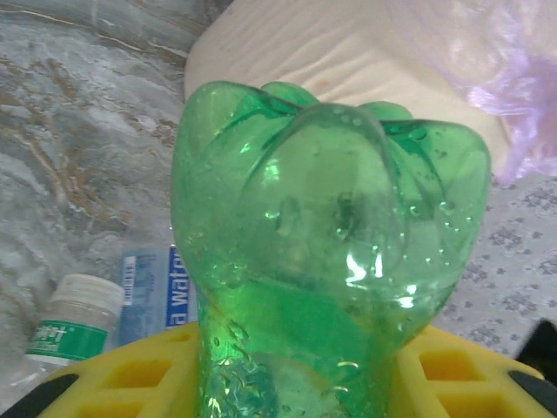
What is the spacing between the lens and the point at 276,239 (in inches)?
2.55

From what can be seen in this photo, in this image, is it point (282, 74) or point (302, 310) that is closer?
point (302, 310)

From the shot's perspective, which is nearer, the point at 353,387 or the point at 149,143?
the point at 353,387

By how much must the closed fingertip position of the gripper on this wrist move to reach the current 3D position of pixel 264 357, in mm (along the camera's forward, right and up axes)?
(-30, -5, 8)

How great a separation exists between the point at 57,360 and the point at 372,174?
202mm

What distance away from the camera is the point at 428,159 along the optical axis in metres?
0.070

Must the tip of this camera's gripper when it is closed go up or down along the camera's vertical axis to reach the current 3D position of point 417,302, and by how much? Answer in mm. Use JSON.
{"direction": "up", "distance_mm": 16}

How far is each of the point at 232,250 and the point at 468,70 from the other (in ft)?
0.542

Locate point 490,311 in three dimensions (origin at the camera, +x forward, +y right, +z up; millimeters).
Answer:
(598, 367, -180)

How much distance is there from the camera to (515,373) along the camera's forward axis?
0.061 meters

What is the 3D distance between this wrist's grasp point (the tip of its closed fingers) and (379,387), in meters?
0.030

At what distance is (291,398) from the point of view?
2.48 inches

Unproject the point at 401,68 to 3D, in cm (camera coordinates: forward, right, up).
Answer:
(18.9, 6.6, 7.9)

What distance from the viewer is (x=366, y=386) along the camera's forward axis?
0.066 m

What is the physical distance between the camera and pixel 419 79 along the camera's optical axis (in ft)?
0.617

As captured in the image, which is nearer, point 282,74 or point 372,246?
point 372,246

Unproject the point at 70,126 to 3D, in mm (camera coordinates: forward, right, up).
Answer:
(249, -156, 61)

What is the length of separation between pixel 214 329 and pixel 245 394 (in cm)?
1.3

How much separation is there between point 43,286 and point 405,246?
238 mm

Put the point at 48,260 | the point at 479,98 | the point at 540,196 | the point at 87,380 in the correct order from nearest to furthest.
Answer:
the point at 87,380, the point at 479,98, the point at 48,260, the point at 540,196

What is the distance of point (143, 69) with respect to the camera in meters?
0.303

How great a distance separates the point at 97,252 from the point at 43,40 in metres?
0.159

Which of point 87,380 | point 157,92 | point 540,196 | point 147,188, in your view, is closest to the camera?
point 87,380

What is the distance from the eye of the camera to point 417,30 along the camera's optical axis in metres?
0.167

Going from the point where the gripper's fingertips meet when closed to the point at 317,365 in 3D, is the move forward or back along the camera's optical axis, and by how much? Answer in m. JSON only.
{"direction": "back", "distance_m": 0.030}

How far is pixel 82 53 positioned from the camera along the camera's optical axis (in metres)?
0.265

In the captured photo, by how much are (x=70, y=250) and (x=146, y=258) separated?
0.190 feet
